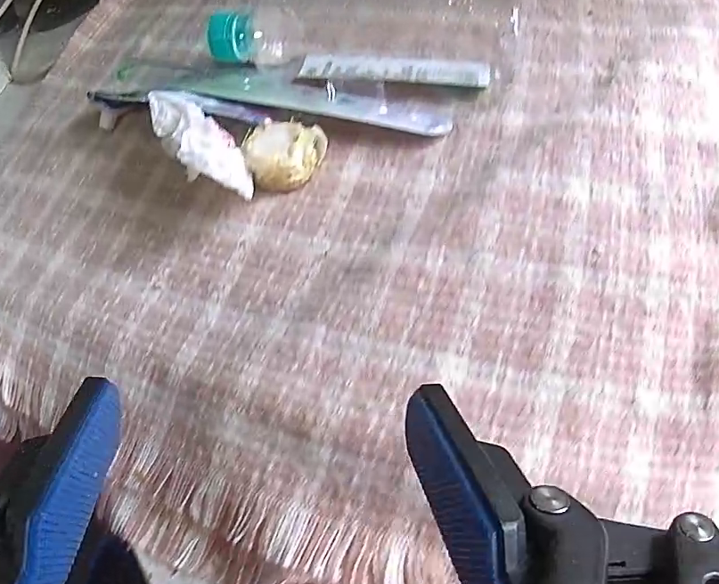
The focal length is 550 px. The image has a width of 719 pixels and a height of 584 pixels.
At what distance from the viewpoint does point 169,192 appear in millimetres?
305

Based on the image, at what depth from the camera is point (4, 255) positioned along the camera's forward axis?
0.307 metres

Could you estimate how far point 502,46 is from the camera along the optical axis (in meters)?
0.316

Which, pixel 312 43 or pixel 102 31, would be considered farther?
pixel 102 31

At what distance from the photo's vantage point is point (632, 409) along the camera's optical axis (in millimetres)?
191

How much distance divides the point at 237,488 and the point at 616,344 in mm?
163

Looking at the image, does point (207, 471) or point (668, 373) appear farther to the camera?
point (207, 471)

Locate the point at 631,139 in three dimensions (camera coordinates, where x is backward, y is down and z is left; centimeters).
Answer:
(-25.2, -7.4, -14.4)

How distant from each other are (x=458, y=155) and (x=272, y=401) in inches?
6.16

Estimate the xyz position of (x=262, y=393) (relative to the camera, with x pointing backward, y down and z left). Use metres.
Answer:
(-0.224, 0.043, 0.039)

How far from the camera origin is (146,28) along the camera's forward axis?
1.317 ft

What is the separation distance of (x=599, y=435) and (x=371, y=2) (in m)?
0.324

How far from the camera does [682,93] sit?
0.856ft

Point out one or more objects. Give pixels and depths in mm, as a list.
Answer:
- yellowish ball (285, 155): 276 mm
- white crumpled wrapper (203, 144): 257 mm
- teal-capped bottle (242, 38): 309 mm

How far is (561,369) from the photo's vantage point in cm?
20.4

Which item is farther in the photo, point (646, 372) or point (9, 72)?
point (9, 72)

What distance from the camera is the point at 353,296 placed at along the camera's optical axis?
0.790 feet

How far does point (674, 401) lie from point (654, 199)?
96mm
